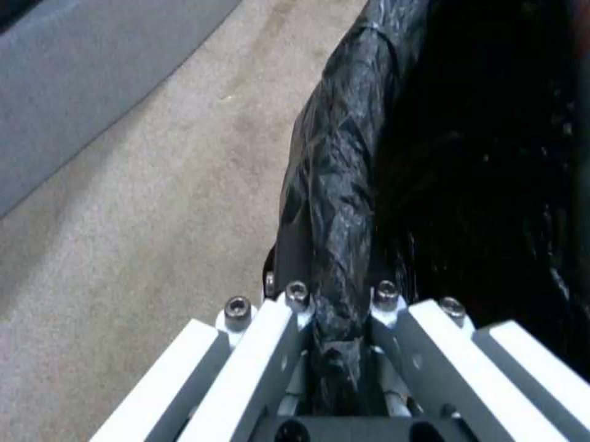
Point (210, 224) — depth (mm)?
It's 495mm away.
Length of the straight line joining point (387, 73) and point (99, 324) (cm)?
Estimated: 44.0cm.
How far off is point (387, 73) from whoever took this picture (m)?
Point (387, 73) sits about 0.131m away.
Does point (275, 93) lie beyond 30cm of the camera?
Yep.
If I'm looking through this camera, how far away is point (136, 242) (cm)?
It's about 46.3cm away.
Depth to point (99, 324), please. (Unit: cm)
Roughly 40.7cm from the viewpoint.
